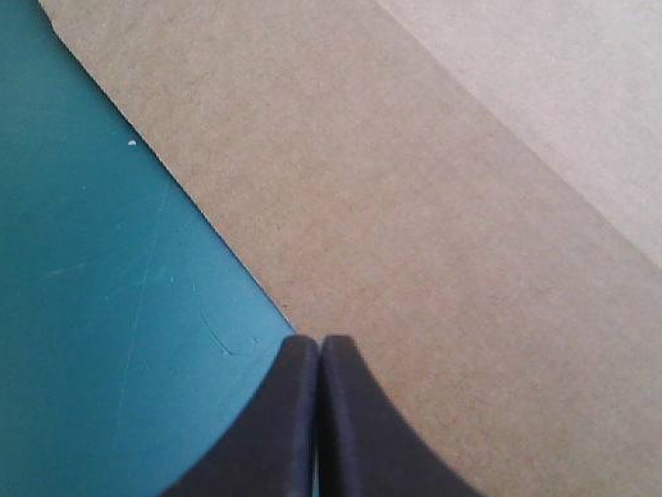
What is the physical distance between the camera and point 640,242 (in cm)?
23.1

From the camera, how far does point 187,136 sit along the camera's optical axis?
0.250 m

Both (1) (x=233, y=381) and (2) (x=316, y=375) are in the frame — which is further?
(1) (x=233, y=381)

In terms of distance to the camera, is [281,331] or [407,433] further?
[281,331]

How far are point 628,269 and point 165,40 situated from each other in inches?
7.91

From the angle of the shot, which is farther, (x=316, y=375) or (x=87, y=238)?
(x=87, y=238)

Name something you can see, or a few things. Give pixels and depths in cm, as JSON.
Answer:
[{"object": "box", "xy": [453, 182], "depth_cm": 23.8}, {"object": "teal-green cover", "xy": [45, 323], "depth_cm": 22.8}]

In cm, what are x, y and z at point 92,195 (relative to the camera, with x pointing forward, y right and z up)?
(24.4, -9.3, 2.1)

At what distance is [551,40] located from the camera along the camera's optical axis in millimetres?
257

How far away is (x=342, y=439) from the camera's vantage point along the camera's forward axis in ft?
0.278

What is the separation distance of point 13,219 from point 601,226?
22.0 centimetres

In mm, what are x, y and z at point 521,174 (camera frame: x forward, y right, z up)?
(238, 71, 28)

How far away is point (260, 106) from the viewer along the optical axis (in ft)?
0.822

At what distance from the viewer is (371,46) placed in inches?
10.04

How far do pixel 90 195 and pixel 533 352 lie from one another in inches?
6.82

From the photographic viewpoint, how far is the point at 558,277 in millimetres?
227

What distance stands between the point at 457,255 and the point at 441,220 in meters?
0.014

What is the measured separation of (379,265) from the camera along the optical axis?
0.230m
